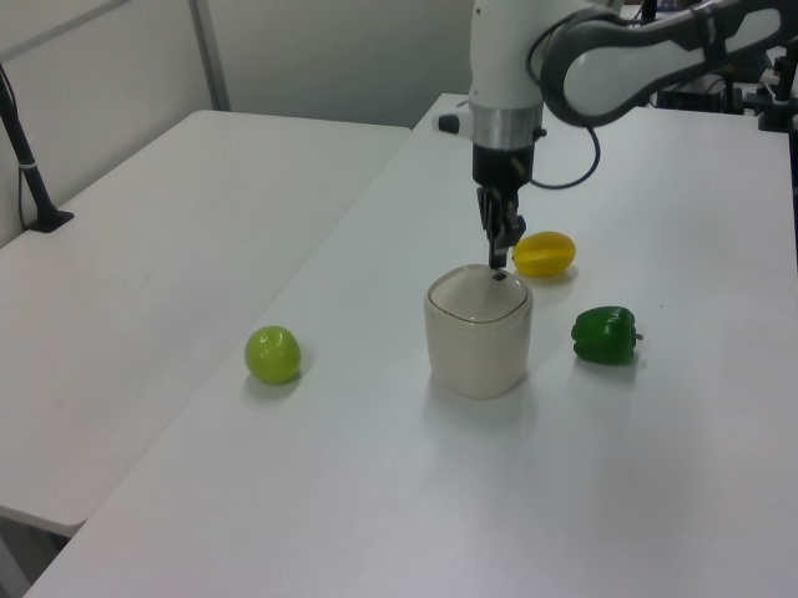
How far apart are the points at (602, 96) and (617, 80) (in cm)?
2.0
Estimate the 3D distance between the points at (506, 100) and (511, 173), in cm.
9.2
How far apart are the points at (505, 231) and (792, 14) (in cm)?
36.6
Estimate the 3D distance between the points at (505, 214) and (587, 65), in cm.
23.9
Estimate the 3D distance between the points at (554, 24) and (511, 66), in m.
0.06
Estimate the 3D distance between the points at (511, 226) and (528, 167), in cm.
7.2
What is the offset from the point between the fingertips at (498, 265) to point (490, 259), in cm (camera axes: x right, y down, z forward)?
-1.1, -0.8, -1.0
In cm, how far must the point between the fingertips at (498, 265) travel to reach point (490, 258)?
1.8
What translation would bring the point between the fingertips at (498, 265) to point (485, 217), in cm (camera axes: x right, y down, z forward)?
-2.1, -6.1, -3.5
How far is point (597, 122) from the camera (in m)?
0.77
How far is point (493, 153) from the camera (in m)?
0.90
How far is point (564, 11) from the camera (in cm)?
81.4
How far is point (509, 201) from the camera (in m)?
0.92
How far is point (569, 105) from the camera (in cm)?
75.9
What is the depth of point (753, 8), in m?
0.71
